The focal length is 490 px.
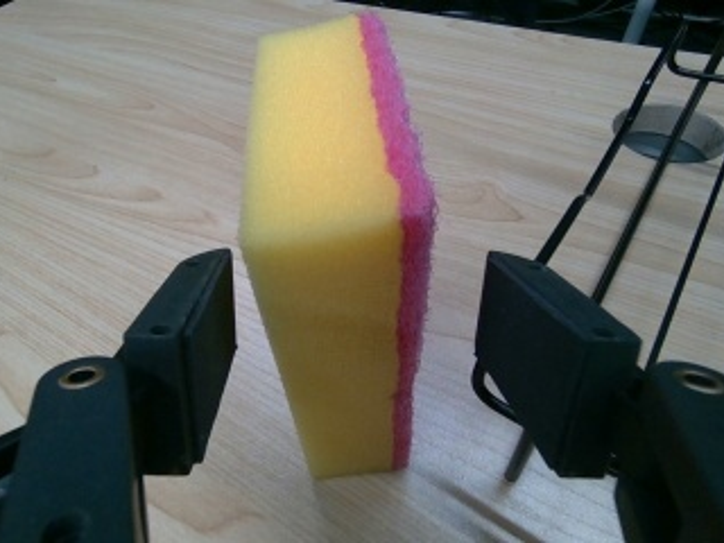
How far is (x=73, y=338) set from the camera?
19.0 centimetres

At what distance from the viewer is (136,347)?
70 millimetres

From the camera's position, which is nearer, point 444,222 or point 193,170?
point 444,222

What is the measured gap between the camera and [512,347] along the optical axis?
0.310ft

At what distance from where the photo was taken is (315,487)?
0.151 m

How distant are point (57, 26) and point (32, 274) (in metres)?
0.297

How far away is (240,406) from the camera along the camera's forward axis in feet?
0.555

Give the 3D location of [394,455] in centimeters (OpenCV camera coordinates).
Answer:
(0.9, 5.3, 14.4)

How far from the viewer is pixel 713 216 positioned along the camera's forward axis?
8.67 inches

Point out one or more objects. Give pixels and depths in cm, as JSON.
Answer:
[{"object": "sponge", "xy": [331, 238], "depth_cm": 7.3}]

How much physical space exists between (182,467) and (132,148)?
245 millimetres

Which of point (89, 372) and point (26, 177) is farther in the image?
point (26, 177)

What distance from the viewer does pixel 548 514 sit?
146mm

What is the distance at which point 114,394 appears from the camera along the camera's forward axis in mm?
63

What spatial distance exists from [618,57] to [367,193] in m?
0.300

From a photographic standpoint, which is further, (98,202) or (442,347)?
(98,202)

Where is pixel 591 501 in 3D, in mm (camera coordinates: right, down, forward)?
(66, 66, 148)

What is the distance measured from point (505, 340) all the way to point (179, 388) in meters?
0.060
